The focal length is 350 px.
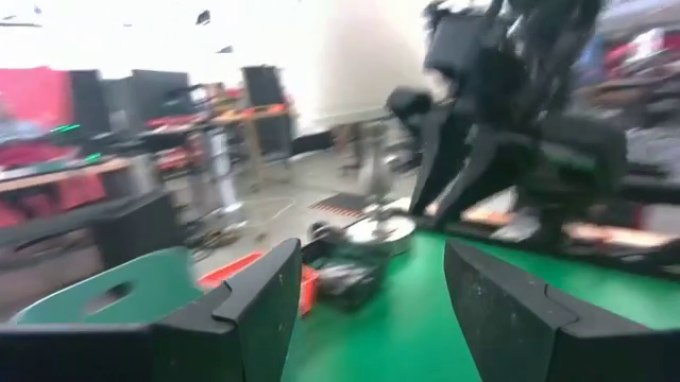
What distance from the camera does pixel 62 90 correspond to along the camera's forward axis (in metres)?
2.731

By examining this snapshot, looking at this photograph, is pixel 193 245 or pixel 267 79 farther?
pixel 267 79

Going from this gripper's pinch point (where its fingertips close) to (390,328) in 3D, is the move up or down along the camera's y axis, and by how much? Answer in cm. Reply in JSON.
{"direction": "down", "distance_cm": 15.8}

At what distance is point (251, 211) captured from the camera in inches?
146.80

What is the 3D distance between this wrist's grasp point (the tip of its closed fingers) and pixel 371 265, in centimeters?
47.2

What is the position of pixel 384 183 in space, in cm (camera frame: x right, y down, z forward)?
(7.7, -2.1, 65.1)

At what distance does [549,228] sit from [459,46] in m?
0.478

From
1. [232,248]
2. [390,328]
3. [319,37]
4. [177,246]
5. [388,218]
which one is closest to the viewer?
[390,328]

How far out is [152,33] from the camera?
4286 mm

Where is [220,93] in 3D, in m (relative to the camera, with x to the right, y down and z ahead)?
(-1.606, -1.314, 4.489)

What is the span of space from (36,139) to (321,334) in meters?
3.028

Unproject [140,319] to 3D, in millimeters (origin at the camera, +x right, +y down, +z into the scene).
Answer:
(-267, 166, 450)

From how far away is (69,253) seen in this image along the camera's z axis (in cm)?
282.0

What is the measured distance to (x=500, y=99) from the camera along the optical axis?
0.818 feet

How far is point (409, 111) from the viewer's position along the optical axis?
30.9 centimetres

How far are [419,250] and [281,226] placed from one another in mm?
2689

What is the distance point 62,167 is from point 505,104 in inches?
112.75

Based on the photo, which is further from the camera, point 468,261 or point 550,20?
point 550,20

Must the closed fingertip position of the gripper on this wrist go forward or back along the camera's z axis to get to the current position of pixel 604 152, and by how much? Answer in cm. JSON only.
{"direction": "forward", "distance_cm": 9.0}

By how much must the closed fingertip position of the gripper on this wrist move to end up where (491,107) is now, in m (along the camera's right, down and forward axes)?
(0.101, -0.084, 0.146)

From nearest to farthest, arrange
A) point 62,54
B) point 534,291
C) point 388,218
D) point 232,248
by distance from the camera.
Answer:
point 534,291 < point 388,218 < point 232,248 < point 62,54

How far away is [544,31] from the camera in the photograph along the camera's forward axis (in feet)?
0.835

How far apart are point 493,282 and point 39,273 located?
139.67 inches

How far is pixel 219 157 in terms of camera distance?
3.556m

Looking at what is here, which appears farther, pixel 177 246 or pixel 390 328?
pixel 177 246

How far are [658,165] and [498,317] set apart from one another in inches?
36.27

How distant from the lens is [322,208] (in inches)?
142.21
